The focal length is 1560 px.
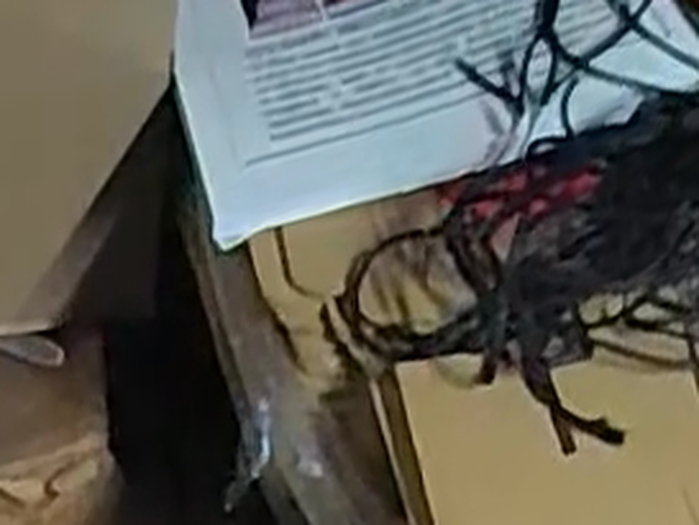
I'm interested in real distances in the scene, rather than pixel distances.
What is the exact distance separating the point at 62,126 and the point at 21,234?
107 millimetres

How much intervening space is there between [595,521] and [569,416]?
3.0cm

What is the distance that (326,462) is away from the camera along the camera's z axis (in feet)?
1.375

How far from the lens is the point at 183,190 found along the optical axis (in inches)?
19.76

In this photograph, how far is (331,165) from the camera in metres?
0.463

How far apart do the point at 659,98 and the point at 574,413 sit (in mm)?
108

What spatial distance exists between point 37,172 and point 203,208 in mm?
302

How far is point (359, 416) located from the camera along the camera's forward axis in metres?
0.417

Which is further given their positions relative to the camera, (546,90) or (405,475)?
(546,90)

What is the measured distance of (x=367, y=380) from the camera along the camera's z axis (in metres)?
0.420

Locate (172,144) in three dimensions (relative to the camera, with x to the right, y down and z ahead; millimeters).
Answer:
(-57, -38, 498)

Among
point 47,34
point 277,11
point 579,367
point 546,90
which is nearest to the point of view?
point 579,367

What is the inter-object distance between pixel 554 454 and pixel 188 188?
166 mm

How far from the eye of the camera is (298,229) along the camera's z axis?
44.9 cm

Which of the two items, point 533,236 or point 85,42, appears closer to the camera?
point 533,236

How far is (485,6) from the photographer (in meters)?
0.488

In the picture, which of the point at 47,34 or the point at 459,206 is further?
the point at 47,34

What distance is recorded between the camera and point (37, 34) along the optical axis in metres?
0.618

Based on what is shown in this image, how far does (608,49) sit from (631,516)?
15.2 cm

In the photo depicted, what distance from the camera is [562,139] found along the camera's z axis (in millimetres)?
446

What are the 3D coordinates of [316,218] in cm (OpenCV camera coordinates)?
(-1.0, -1.3, 45.2)

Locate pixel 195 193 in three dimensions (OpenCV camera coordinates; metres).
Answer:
(-0.048, -0.021, 0.480)

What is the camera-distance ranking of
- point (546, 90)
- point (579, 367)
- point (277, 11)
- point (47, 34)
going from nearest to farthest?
point (579, 367) < point (546, 90) < point (277, 11) < point (47, 34)
